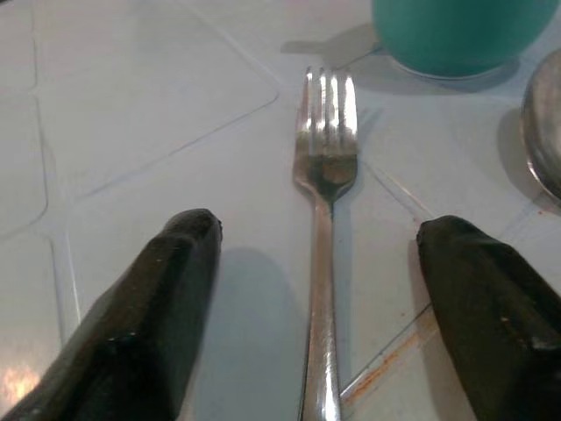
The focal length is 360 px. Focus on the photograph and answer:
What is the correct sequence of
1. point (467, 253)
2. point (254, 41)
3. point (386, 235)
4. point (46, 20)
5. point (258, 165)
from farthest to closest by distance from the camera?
1. point (46, 20)
2. point (254, 41)
3. point (258, 165)
4. point (386, 235)
5. point (467, 253)

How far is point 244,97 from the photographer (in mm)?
166

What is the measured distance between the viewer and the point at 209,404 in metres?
0.083

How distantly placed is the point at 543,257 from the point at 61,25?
314mm

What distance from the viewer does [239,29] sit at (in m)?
0.223

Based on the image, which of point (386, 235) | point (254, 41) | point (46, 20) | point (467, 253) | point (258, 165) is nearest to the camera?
point (467, 253)

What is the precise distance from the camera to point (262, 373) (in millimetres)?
86

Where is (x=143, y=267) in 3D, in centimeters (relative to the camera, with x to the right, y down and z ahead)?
(-2.6, 1.2, 6.8)

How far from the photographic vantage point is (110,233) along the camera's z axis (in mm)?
116

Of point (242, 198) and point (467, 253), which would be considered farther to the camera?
point (242, 198)

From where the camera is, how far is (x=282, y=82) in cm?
17.2

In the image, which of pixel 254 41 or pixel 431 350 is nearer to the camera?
pixel 431 350

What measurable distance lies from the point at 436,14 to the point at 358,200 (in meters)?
0.083

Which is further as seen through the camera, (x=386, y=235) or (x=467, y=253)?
(x=386, y=235)

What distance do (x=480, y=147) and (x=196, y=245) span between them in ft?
0.358

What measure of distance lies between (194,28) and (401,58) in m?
0.136

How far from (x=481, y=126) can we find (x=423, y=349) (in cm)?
9.2

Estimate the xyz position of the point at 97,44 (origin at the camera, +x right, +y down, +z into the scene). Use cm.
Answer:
(-11.6, -10.2, 22.7)

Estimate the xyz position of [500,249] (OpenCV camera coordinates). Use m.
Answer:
(0.045, 0.009, 0.073)

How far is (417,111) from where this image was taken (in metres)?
0.147

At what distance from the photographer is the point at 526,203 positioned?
4.49 inches

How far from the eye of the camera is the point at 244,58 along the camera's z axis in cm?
19.5

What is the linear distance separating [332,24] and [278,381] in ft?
0.655
